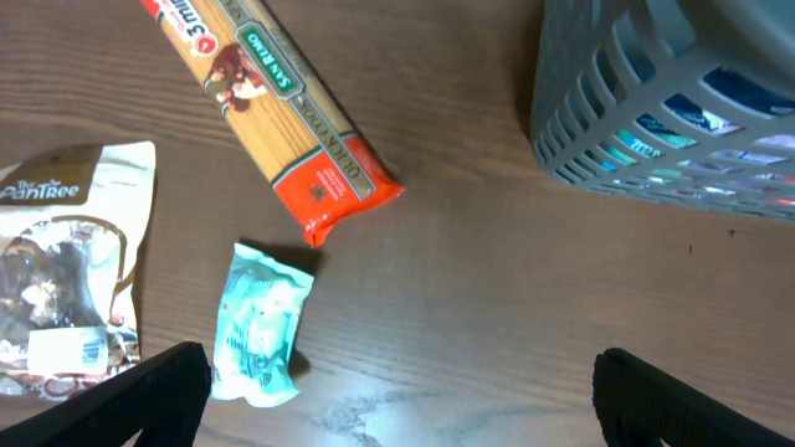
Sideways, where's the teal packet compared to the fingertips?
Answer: left by 10.9 centimetres
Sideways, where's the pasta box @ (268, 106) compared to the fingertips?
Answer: left by 10.7 centimetres
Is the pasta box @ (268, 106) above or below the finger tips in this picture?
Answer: above
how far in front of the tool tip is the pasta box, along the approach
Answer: 26.8 centimetres
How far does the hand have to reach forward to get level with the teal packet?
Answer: 17.5 centimetres
